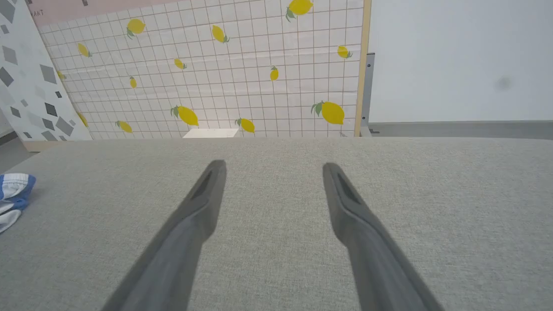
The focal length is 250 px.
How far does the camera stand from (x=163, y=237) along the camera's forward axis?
71 mm

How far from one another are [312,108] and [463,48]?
568 millimetres

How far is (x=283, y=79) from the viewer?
0.853m

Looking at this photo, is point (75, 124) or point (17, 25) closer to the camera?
point (17, 25)

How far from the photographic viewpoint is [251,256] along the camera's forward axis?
8.89 inches

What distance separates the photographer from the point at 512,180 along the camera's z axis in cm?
28.6

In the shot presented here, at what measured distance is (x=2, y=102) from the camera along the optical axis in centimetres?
113.7

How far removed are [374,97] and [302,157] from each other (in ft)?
2.530

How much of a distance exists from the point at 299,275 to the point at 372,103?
3.113ft

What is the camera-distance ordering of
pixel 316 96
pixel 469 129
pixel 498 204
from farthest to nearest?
1. pixel 469 129
2. pixel 316 96
3. pixel 498 204

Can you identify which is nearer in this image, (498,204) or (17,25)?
(498,204)

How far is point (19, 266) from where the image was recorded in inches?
9.28

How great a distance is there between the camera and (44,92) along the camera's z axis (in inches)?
41.73

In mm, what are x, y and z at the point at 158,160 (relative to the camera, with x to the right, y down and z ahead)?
(-192, 8, 394)

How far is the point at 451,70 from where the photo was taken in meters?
0.906

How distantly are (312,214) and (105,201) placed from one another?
0.263 metres

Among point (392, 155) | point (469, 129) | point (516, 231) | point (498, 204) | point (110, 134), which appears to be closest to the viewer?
point (516, 231)

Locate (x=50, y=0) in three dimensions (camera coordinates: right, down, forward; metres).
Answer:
(-0.845, -0.578, 0.822)

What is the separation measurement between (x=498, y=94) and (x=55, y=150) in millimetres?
1388

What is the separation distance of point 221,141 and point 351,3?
1.926ft

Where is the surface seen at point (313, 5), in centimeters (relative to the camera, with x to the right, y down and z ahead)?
(11.3, -44.9, 72.0)

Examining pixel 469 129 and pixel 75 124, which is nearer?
pixel 469 129

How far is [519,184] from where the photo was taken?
10.98 inches
